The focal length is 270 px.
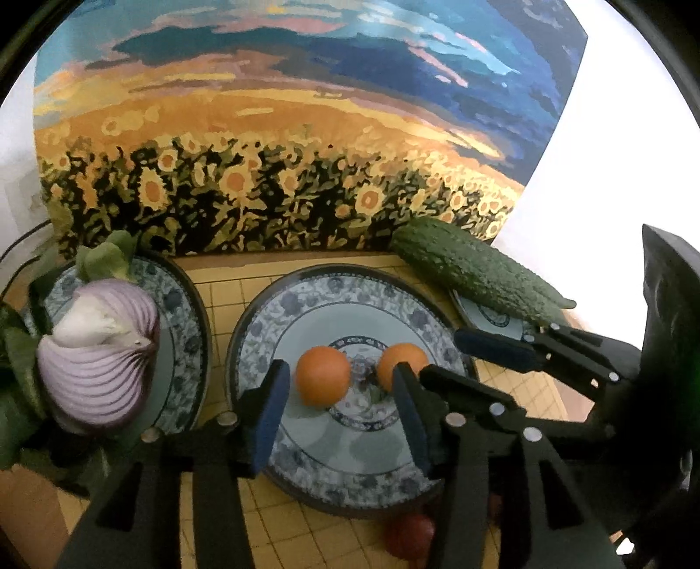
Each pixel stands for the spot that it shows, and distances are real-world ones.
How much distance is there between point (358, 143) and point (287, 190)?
0.064 metres

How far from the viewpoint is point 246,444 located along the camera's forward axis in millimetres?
68

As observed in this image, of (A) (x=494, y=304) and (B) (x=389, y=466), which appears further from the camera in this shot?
(A) (x=494, y=304)

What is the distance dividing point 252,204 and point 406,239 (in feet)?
0.403

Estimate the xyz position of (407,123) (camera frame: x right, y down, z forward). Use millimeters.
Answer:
(53, -134, 168)

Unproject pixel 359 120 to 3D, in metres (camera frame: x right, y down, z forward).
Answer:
(0.015, -0.126, 0.159)

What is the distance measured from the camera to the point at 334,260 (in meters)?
0.242

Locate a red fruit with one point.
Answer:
[409,534]

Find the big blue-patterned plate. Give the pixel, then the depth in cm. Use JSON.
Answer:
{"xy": [350, 285], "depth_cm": 21.0}

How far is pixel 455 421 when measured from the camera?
73 mm

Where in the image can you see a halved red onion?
(101, 350)

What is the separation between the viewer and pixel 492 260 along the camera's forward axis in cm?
23.0

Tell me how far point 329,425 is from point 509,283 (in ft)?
0.656

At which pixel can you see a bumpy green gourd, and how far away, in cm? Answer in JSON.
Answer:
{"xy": [473, 267], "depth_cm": 20.8}

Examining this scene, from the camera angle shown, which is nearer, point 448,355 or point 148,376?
point 148,376

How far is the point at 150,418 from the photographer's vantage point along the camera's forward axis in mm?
112

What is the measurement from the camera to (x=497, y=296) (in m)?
0.217

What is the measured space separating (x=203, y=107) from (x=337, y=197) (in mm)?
125

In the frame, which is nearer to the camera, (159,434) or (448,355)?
(159,434)

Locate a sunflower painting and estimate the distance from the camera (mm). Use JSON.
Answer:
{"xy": [263, 175], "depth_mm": 170}

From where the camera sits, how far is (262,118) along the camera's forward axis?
138mm

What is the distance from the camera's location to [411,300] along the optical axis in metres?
0.215
